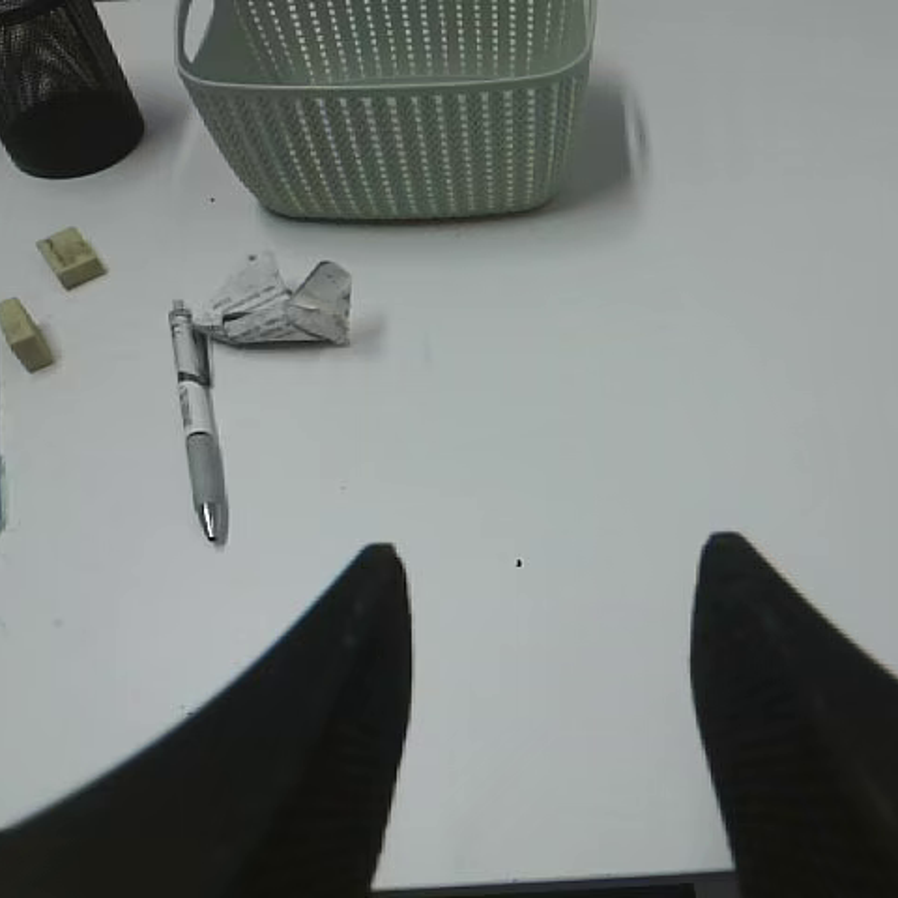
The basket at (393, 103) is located 0.362 meters from the end effector's fingertips.
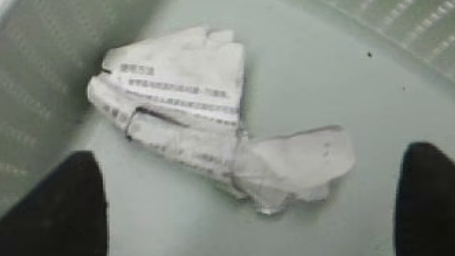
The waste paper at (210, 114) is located 0.096 meters from the end effector's fingertips.
